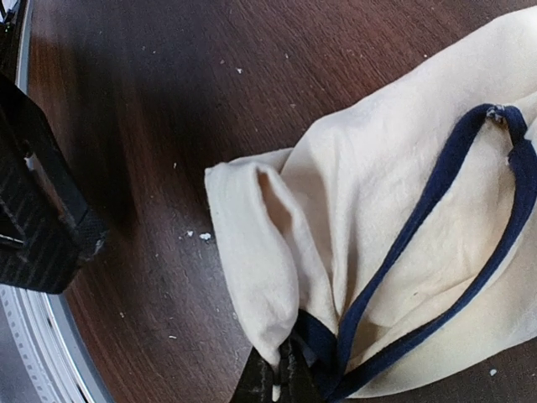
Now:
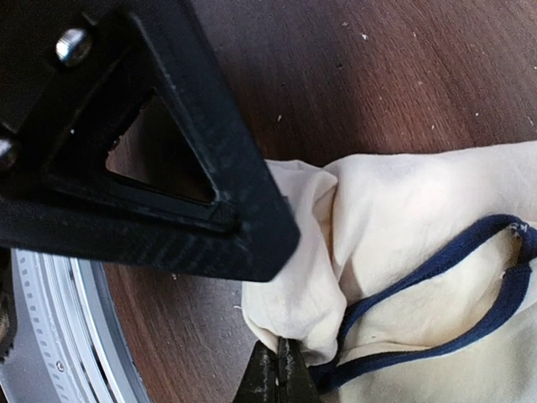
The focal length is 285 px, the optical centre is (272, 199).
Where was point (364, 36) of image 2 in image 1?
[239, 70]
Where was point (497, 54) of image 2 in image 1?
[378, 53]
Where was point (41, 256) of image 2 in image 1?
[24, 307]
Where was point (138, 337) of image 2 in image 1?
[108, 370]
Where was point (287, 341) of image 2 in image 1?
moved
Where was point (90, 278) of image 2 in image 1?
[65, 321]
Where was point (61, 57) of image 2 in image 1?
out of view
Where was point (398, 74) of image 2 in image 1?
[272, 101]
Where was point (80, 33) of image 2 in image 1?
out of view
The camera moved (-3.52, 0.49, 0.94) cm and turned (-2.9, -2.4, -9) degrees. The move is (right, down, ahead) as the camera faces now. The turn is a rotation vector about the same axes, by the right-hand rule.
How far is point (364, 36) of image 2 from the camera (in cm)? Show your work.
Match in image 1: (239, 70)
Lens distortion: too large to triangulate
Estimated depth ≈ 9.2 cm
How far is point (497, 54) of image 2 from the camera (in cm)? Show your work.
Match in image 1: (378, 53)
Lens distortion: too large to triangulate
Estimated depth ≈ 7.3 cm
